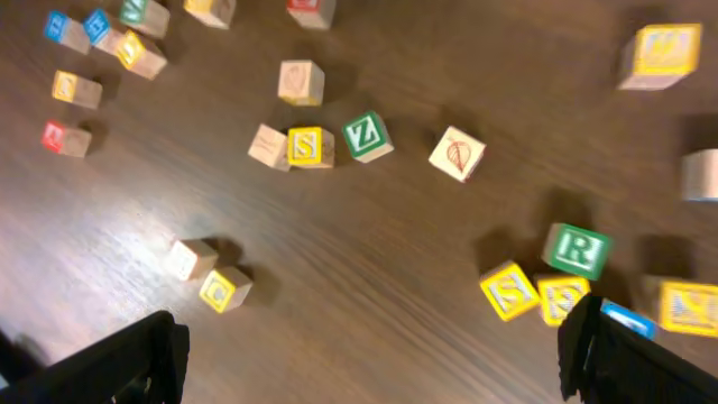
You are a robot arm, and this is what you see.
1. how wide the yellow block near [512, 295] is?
To grasp the yellow block near [512, 295], the gripper must open about 3.1 cm.
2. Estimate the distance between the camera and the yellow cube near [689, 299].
Looking through the camera, the yellow cube near [689, 299] is about 22.6 cm away.
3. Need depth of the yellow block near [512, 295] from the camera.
The image puts the yellow block near [512, 295] at a depth of 25.8 cm.
